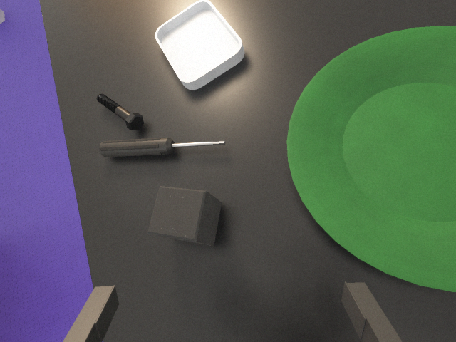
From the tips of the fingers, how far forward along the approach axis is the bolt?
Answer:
Approximately 16.4 centimetres.
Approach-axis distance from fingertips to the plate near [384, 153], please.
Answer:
9.1 centimetres in the pointing direction.
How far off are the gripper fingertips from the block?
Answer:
7.2 centimetres in a straight line.
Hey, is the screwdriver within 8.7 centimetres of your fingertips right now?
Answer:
nope
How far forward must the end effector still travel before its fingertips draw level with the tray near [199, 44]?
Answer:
21.6 centimetres.
